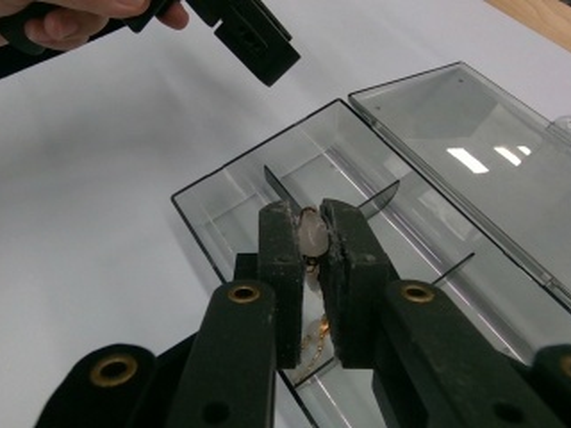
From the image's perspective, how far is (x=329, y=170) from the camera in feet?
0.89

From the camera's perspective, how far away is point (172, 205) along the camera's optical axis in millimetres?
269

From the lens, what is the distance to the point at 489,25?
334mm

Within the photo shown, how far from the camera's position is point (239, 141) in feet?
0.96

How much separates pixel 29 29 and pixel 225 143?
0.14m

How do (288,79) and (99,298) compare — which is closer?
(99,298)

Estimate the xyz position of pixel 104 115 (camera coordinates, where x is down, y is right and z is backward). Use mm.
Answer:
(-83, -152, -321)

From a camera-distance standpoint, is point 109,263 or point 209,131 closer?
point 109,263

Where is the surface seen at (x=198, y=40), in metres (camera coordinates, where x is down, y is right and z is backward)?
(-0.163, -0.081, -0.359)

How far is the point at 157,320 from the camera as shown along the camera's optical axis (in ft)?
0.76

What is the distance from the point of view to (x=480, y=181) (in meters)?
0.26

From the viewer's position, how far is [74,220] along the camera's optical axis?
27.1 cm

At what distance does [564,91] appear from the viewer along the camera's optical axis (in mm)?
291

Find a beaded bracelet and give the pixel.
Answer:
(309, 241)

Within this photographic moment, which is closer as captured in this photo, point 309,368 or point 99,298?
point 309,368

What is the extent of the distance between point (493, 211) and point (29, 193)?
32.6 cm

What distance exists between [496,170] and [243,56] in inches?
7.22

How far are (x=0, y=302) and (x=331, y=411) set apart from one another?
21.7 cm
